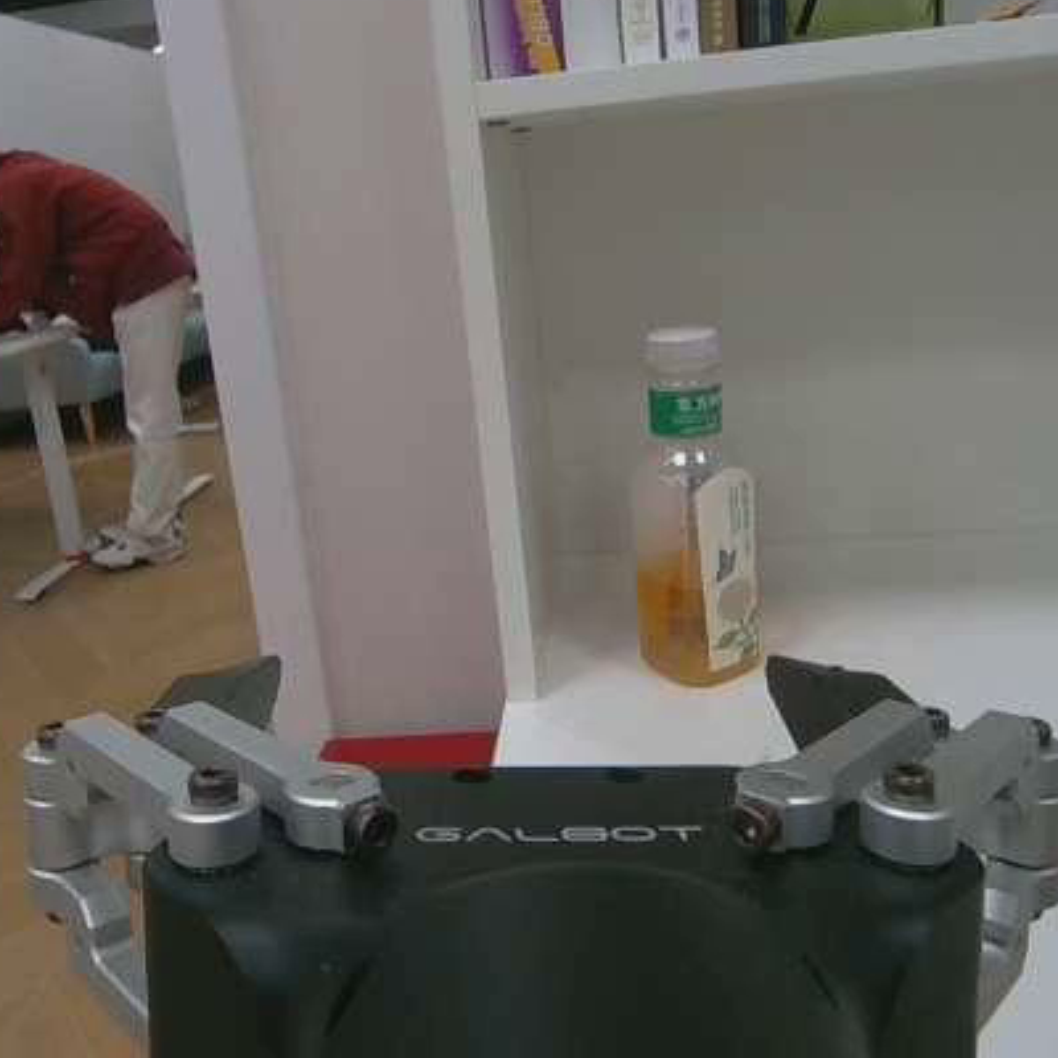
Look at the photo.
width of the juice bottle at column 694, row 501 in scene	66 mm
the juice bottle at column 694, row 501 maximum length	203 mm
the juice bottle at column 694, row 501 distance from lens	571 mm
